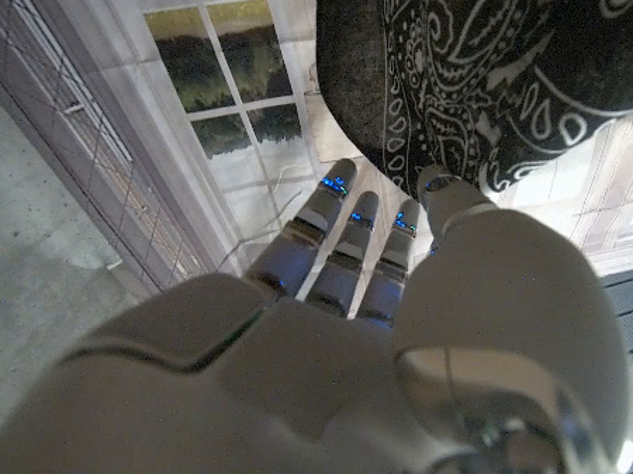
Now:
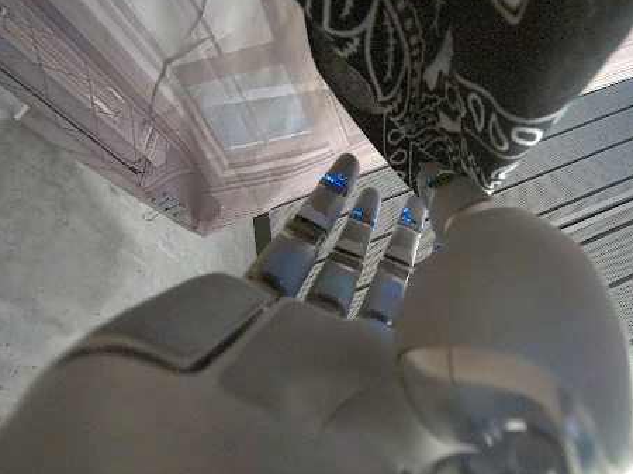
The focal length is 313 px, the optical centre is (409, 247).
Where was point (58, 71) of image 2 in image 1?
[161, 245]
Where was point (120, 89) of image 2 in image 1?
[199, 258]
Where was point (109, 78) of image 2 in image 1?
[194, 250]
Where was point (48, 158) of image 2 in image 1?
[116, 300]
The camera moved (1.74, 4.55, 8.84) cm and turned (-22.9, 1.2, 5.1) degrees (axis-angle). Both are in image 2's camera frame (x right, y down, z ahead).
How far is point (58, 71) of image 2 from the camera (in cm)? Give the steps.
In image 1: (161, 245)
Lens distortion: small, but non-square pixels can throw off triangulation
Depth by eye ≈ 44.9 cm
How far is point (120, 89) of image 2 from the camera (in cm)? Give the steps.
In image 1: (199, 258)
Lens distortion: small, but non-square pixels can throw off triangulation
Depth by eye ≈ 49.9 cm
